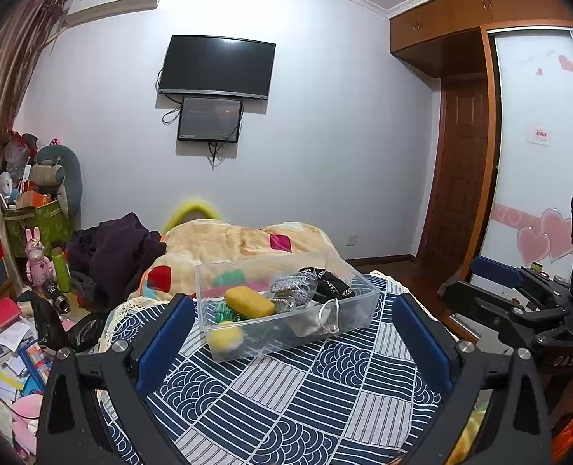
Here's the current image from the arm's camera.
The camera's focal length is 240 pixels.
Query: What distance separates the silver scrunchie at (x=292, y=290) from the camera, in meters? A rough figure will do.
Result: about 0.31 meters
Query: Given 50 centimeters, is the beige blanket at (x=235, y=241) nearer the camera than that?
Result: no
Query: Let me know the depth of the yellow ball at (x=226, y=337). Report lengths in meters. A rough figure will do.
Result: about 0.27 meters
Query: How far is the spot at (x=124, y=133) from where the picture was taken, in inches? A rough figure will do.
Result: about 49 inches
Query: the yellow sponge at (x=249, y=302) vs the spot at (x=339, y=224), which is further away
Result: the spot at (x=339, y=224)
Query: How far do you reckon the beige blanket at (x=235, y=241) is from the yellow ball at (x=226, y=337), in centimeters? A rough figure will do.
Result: about 61 centimeters
